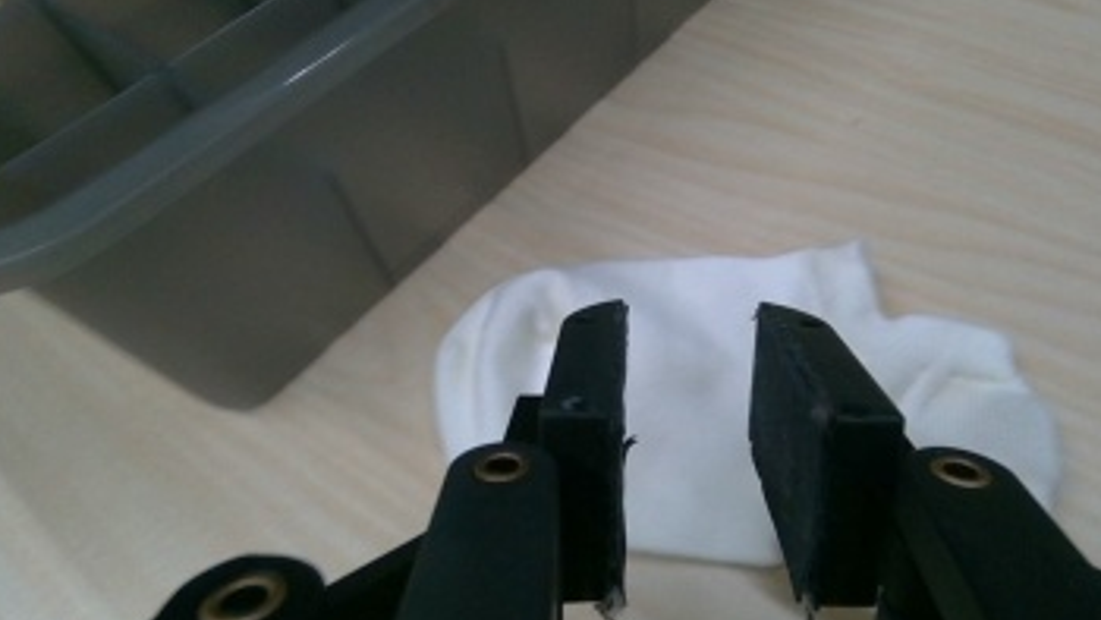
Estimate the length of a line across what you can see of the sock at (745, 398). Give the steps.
True span ≈ 8.1 cm
Opposite edges: (735, 258), (758, 566)
Apparent span = √((758 - 735)² + (566 - 258)²) = 309 px
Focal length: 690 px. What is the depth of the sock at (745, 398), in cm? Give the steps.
Depth = focal length · true span / apparent span = 690 · 8.1 / 309 = 18.1 cm
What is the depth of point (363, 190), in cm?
16.8
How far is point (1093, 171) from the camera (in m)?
0.205
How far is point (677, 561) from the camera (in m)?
0.154
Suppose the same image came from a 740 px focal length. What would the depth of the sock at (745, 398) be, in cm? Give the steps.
Depth = focal length · true span / apparent span = 740 · 8.1 / 309 = 19.4 cm
